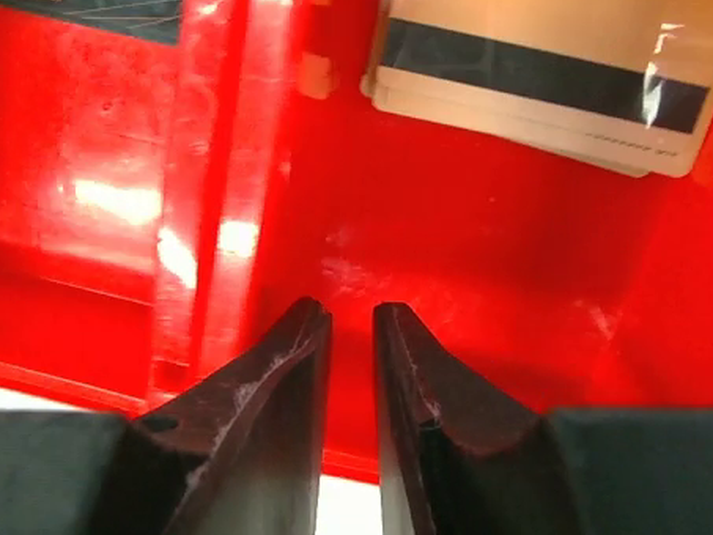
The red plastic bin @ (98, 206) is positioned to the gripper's left.
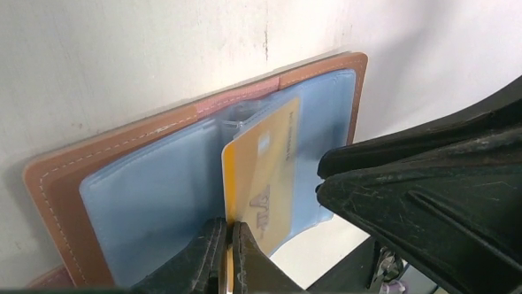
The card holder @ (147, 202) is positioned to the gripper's left.
